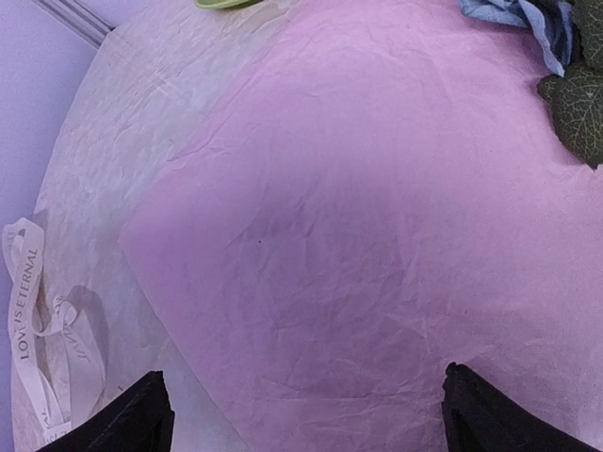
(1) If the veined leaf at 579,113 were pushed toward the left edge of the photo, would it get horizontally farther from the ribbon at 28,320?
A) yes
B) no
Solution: B
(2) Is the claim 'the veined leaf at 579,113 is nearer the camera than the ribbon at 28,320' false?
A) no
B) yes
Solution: A
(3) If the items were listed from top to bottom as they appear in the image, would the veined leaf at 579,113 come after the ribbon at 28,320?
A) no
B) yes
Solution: A
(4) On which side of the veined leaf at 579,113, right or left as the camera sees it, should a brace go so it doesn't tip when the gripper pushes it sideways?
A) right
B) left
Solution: A
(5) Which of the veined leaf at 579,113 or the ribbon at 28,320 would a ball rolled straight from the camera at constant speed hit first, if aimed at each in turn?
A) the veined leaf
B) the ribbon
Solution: A
